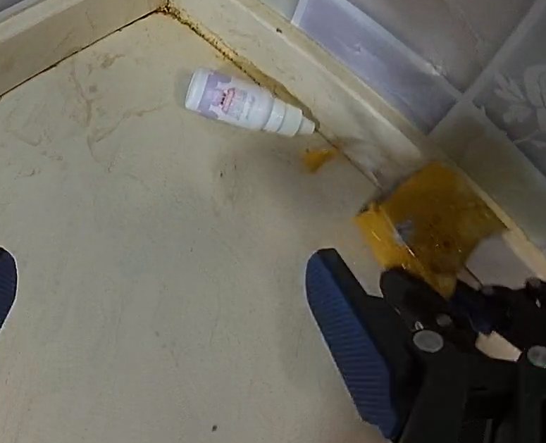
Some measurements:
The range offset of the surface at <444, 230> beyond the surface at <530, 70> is 43 millimetres.
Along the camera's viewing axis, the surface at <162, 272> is 205 millimetres out.
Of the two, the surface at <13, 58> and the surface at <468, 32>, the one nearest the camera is the surface at <468, 32>.
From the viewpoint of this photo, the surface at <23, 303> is 179 millimetres away.
